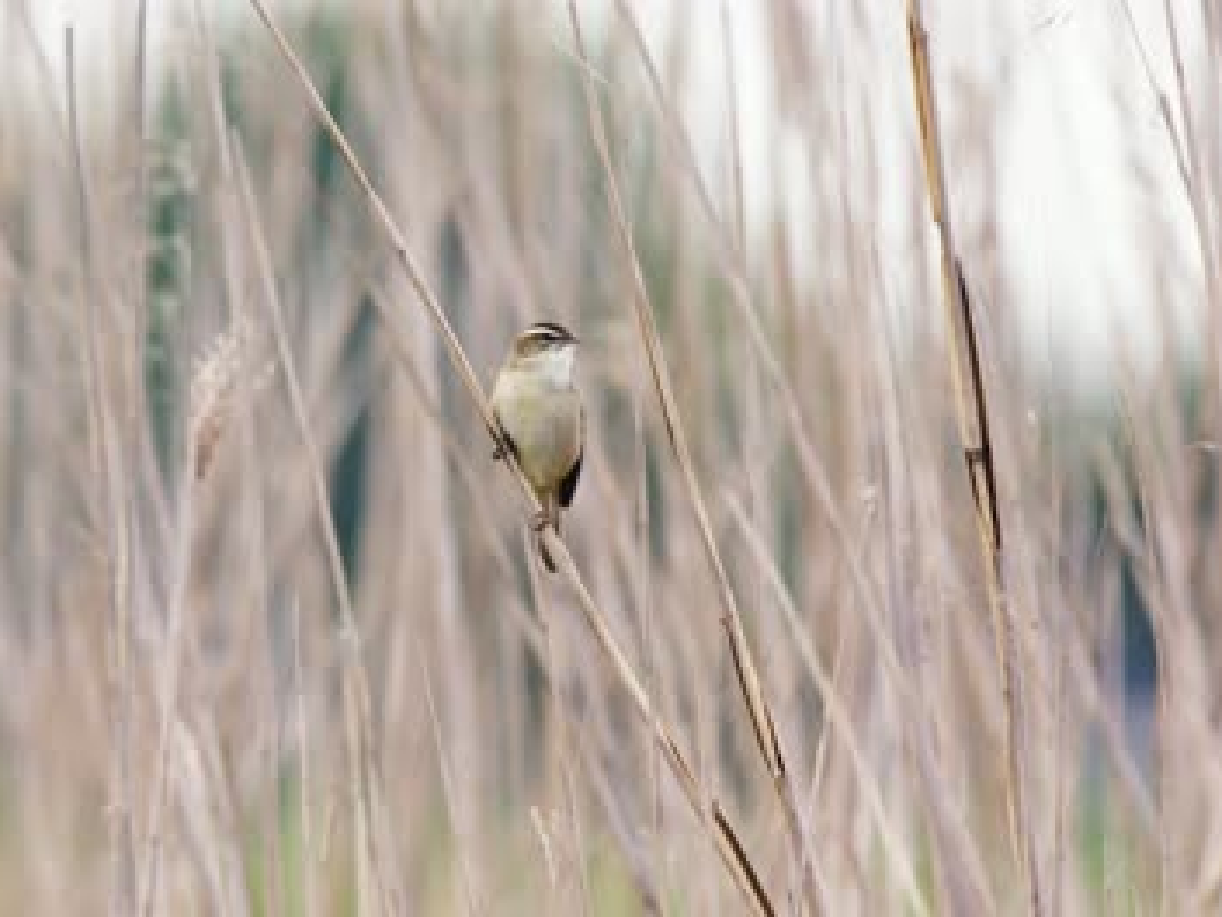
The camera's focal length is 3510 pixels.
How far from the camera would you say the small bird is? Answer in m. 1.63 metres.
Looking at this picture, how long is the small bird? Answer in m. 0.12 metres.
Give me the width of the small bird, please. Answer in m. 0.04 metres.
